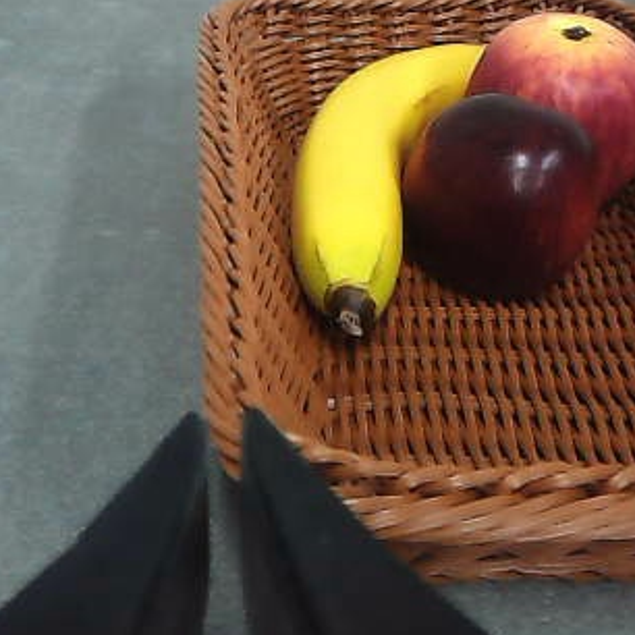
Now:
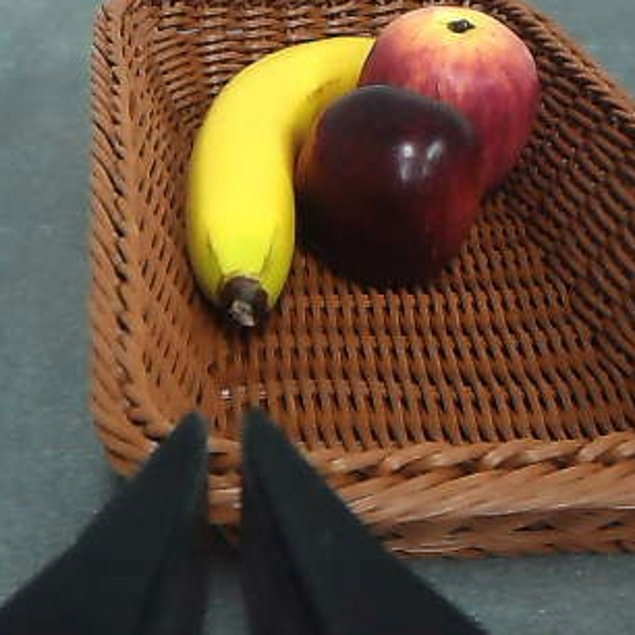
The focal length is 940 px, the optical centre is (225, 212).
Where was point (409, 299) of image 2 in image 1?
[520, 313]
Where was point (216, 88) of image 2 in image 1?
[320, 95]
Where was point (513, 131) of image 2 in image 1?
[631, 142]
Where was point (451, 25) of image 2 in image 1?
[566, 33]
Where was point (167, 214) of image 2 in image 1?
[273, 221]
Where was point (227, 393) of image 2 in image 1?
[332, 402]
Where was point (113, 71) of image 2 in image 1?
[220, 78]
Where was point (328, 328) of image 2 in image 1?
[436, 341]
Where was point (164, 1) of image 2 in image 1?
[269, 9]
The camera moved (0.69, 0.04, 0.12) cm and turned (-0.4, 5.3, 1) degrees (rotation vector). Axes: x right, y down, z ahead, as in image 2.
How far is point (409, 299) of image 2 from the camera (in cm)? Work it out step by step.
Match in image 1: (520, 313)
Lens distortion: small
Without the rotation = (520, 313) rotated by (0.4, -5.3, -1) degrees = (428, 300)
Parallax in x = 428 - 409 = 19 px
Pixels from centre = 428 - 225 = 203 px
Depth = (focal length × move right - pixels from centre × move ahead) / parallax = (940 × 0.69 - 203 × 0.12) / 19 = (648.6 - 24.36) / 19 = 624.24 / 19 = 32.9 cm
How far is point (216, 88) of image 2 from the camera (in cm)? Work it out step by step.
Match in image 1: (320, 95)
Lens distortion: small
Without the rotation = (320, 95) rotated by (0.4, -5.3, -1) degrees = (231, 88)
Parallax in x = 231 - 216 = 15 px
Pixels from centre = 231 - 225 = 6 px
Depth = (focal length × move right - pixels from centre × move ahead) / parallax = (940 × 0.69 - 6 × 0.12) / 15 = (648.6 - 0.72) / 15 = 647.88 / 15 = 43.2 cm
